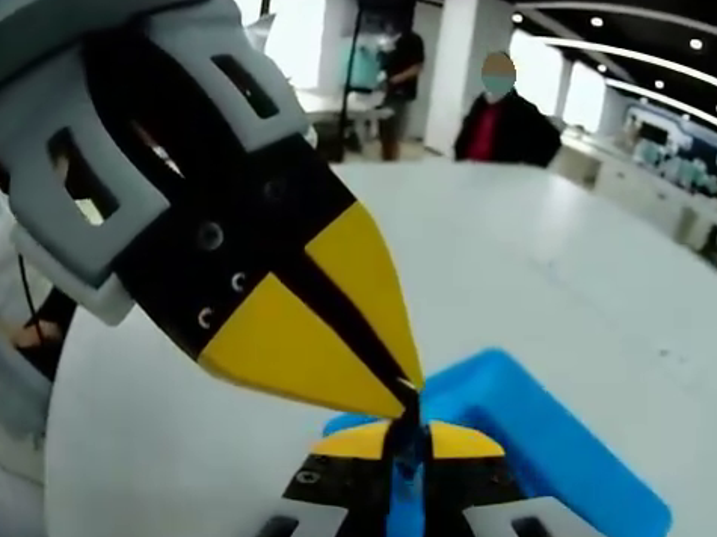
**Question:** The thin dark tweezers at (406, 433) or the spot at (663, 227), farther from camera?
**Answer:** spot at (663, 227)

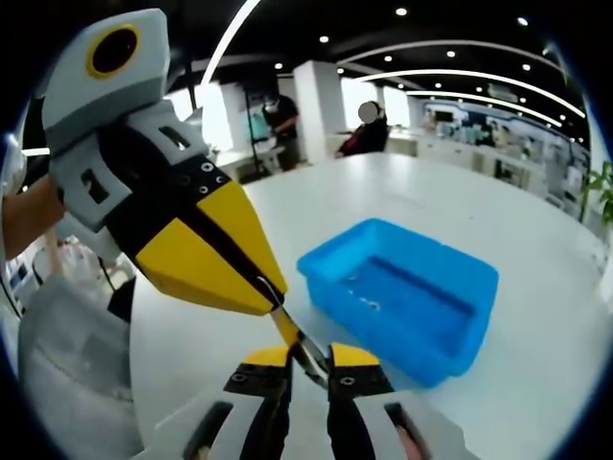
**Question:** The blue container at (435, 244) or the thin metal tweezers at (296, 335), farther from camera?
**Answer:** blue container

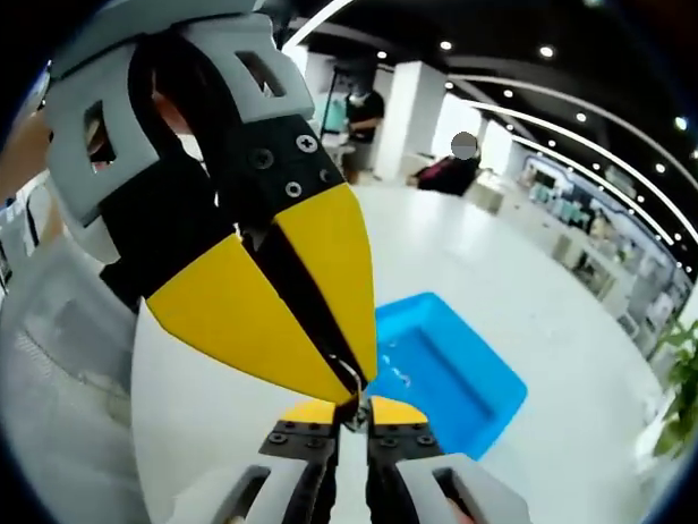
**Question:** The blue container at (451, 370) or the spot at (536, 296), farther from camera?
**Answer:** spot at (536, 296)

